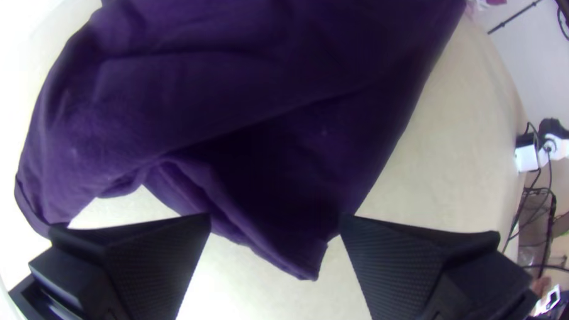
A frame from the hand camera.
> What's the camera's distance to the point at (305,81) (m)?
0.147 metres
> Work out how far the point at (258,263) is from the camera's viewpoint. Answer in m.
0.139 metres
> Which has the larger distance to the camera, the point at (193,105) or the point at (378,126)?
The point at (378,126)
